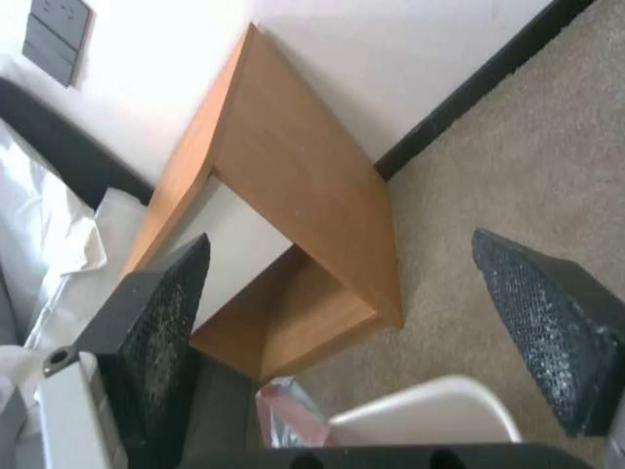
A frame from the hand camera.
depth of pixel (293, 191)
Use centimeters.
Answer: About 52.8 cm from the camera.
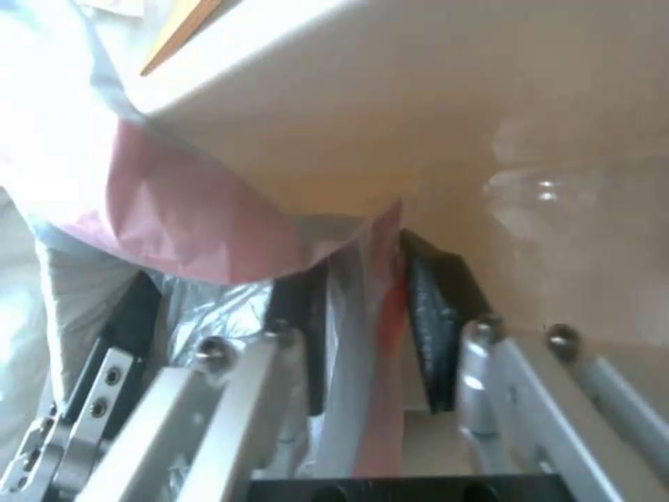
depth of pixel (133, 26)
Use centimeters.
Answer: About 53.8 cm from the camera.
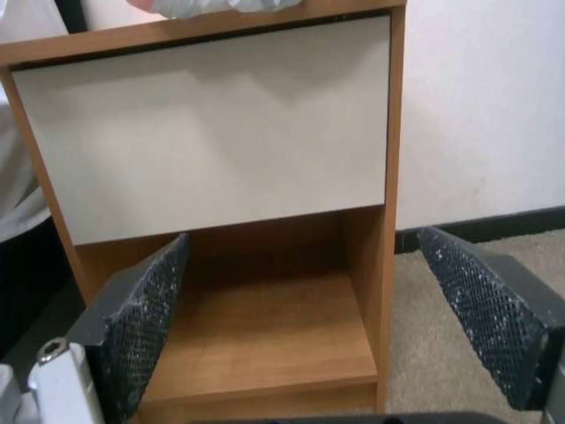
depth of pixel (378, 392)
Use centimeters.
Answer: About 44.4 cm from the camera.
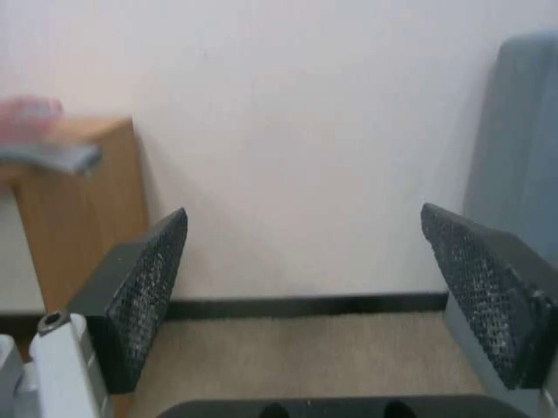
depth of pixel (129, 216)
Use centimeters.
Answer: About 64.1 cm from the camera.
